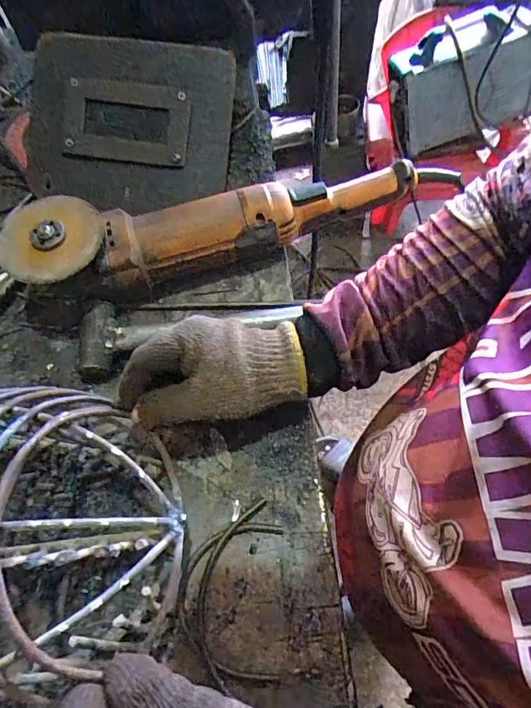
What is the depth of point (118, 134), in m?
0.476
